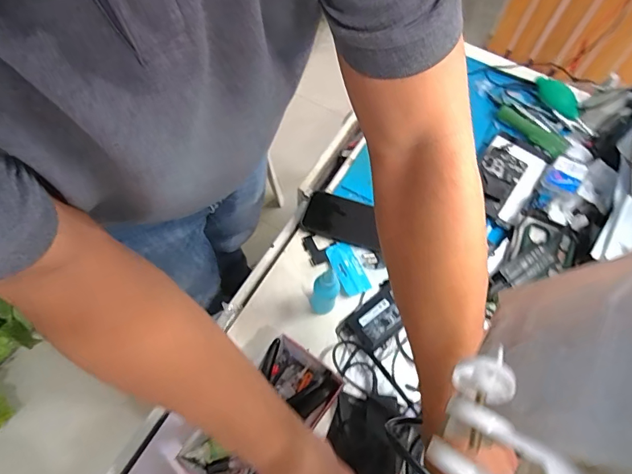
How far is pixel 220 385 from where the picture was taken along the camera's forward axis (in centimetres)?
34.0

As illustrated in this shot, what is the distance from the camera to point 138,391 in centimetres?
33.3

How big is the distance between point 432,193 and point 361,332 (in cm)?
30.7

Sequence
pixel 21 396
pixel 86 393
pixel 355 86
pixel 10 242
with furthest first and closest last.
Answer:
pixel 86 393 > pixel 21 396 > pixel 355 86 > pixel 10 242

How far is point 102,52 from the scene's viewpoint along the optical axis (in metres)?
0.238

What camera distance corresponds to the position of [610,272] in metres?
0.229

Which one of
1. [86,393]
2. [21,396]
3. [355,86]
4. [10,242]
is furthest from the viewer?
[86,393]

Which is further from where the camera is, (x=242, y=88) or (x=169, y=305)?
(x=169, y=305)

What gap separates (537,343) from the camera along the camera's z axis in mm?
228

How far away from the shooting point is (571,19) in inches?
70.82

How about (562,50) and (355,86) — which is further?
(562,50)

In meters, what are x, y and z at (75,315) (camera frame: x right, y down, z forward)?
(-0.182, 0.060, 0.321)

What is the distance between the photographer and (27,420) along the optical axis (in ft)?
3.895

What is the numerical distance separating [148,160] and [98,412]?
136.4 centimetres

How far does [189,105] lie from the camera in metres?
0.299

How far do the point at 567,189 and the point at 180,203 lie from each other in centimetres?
63.0

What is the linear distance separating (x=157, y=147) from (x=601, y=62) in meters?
2.137

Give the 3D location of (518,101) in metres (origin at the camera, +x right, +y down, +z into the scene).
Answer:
(0.398, -0.265, 0.833)

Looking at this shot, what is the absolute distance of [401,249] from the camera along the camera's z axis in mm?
366

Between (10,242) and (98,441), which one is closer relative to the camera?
(10,242)

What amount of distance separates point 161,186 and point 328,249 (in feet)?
1.189

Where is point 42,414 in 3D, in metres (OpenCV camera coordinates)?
(-0.788, 0.512, 1.227)

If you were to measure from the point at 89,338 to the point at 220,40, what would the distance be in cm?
23.6
